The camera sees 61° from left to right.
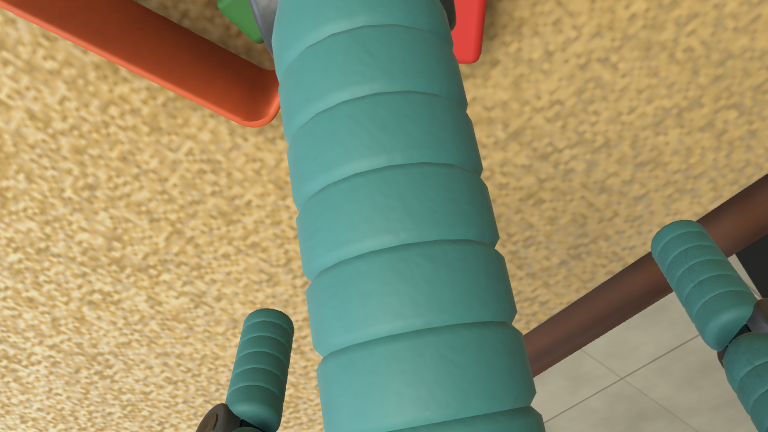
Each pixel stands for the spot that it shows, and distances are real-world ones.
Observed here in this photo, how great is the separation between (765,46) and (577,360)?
56.72 inches

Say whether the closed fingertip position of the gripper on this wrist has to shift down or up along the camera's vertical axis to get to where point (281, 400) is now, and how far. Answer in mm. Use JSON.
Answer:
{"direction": "down", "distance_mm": 59}

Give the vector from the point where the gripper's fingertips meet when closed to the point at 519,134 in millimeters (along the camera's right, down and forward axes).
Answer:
(43, -27, 103)

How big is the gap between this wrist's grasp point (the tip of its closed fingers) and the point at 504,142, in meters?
0.114

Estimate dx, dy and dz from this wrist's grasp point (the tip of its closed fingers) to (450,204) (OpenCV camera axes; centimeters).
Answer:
(-1.0, 0.7, -12.9)

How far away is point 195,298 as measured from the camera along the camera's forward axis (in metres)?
0.343

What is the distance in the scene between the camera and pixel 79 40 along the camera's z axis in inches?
8.34

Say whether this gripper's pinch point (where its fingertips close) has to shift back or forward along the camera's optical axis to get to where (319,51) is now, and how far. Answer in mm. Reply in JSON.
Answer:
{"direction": "back", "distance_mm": 125}

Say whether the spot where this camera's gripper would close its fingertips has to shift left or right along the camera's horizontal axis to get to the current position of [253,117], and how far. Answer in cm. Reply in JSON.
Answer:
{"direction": "left", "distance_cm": 6.2}

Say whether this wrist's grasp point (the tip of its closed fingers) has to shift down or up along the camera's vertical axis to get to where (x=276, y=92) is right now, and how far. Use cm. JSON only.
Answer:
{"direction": "up", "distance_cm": 3.6}

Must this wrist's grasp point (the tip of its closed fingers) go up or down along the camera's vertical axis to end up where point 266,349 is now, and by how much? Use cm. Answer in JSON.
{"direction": "down", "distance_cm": 4.6}

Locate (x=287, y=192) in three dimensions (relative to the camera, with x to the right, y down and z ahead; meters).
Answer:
(-0.045, -0.011, 0.299)

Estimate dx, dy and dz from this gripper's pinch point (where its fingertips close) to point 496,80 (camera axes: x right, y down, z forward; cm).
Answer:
(3.1, -4.7, 8.8)

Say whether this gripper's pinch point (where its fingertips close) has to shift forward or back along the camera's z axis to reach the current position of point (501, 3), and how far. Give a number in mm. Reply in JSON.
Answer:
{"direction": "forward", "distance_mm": 68}

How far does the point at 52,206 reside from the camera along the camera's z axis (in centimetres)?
30.7

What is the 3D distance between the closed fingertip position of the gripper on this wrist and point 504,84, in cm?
10.5

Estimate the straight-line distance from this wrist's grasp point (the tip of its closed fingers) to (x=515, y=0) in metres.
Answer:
0.105

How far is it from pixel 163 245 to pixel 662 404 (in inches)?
65.91

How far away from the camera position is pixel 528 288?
334 millimetres

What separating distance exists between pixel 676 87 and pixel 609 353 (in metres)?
1.431
